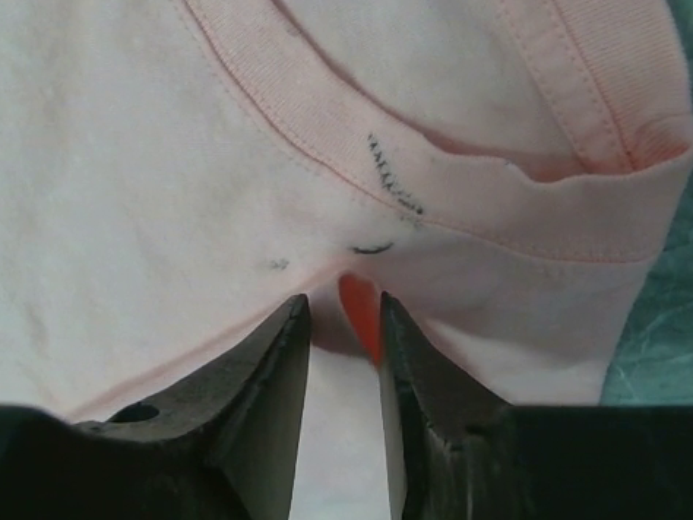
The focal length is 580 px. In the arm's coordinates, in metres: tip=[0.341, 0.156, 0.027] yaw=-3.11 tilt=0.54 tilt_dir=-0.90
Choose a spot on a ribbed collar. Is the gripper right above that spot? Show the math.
Ribbed collar: at (250, 54)
Spot straight below the gripper: (358, 288)
Error right in the image ≈ -0.028 m
Error up in the image ≈ 0.062 m
Image right, in the arm's axes = (cos(yaw), sin(yaw)) = (cos(-3.11), sin(-3.11)) = (-1.000, -0.032)
Image up, in the arm's axes = (-sin(yaw), cos(yaw)) = (0.032, -1.000)
Move = error right × image right + error up × image up = -0.028 × (-1.000, -0.032) + 0.062 × (0.032, -1.000) = (0.030, -0.061) m
New position = tip + move = (0.341, 0.156) + (0.030, -0.061) = (0.371, 0.095) m
Length of the move = √(0.030² + (-0.061)²) = 0.068 m
Lined up (within 0.02 m)? 0.068 ≥ 0.02, so no
